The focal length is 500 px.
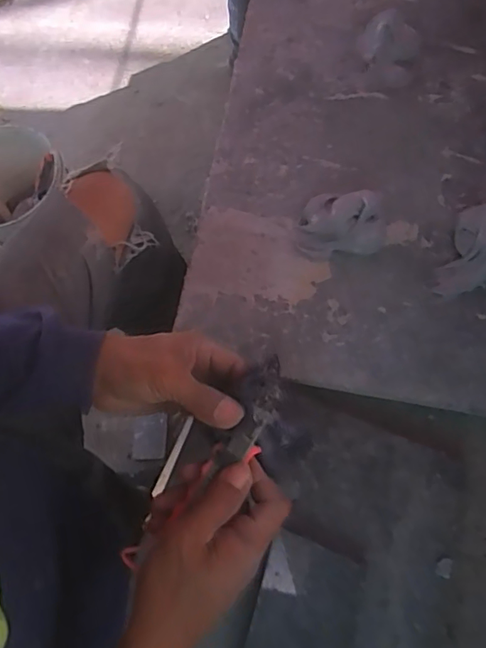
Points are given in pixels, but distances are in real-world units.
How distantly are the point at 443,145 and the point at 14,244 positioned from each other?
1.864 ft

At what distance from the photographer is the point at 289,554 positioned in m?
0.561

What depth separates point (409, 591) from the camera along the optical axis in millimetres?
561

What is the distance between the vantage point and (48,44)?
5.554 ft

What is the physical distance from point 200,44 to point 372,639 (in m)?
1.746

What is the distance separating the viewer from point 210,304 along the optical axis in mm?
624

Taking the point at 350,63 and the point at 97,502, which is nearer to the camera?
the point at 97,502

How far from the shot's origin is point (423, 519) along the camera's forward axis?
22.66 inches

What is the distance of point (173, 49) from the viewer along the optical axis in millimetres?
1681

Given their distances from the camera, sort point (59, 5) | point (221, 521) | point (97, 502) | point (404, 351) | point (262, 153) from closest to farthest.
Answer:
point (221, 521) → point (97, 502) → point (404, 351) → point (262, 153) → point (59, 5)

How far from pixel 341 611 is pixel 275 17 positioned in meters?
0.780

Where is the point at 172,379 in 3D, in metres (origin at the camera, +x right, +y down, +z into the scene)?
(-0.056, 0.042, 0.418)

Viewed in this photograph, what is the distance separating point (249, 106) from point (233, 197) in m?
0.144

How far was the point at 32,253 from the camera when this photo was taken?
1.779 ft

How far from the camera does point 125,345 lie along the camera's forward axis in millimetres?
435

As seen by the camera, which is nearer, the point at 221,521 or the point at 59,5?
the point at 221,521

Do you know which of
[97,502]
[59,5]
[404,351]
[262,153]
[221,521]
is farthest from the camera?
[59,5]

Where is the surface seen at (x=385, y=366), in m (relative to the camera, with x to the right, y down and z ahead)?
(0.168, 0.046, 0.603)

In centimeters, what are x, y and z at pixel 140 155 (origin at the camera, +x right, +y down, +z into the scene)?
(-33.1, -54.8, 156.9)

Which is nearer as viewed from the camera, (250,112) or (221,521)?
(221,521)

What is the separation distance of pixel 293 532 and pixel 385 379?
19.1 cm

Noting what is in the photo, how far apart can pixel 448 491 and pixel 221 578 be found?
0.313 metres

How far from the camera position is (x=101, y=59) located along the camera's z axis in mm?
1682
